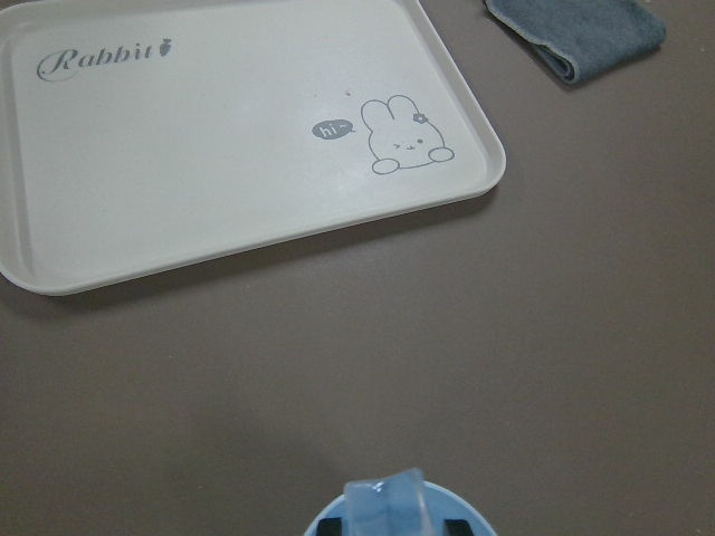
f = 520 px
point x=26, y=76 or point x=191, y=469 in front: point x=191, y=469
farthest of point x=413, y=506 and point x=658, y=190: point x=658, y=190
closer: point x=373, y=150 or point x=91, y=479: point x=91, y=479
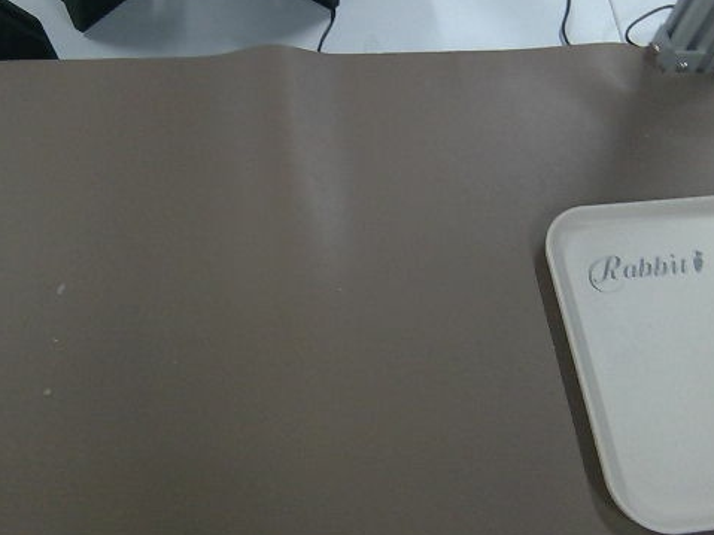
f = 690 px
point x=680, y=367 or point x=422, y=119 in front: point x=680, y=367
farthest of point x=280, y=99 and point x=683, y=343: point x=280, y=99
